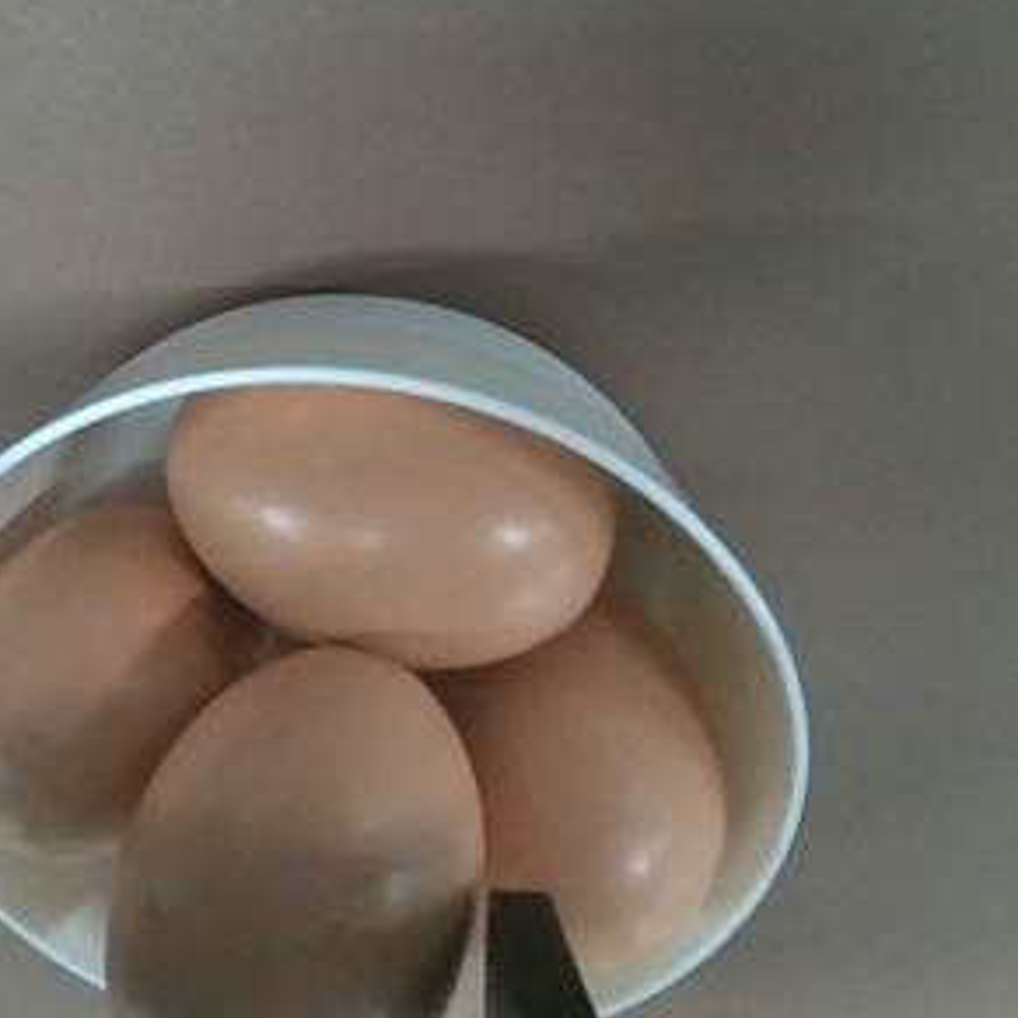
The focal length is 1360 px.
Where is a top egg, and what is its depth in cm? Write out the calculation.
Location: (292, 893)
Endpoints: (125, 848), (460, 960)
Span in the image = sqrt((460 - 125)^2 + (960 - 848)^2) = 353 px
Physical span: about 4.1 cm
Distance = focal length * physical span / span in the image = 1360 * 4.1 / 353 = 15.8 cm
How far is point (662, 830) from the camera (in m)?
0.172
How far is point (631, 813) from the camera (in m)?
0.170
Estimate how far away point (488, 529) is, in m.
0.159
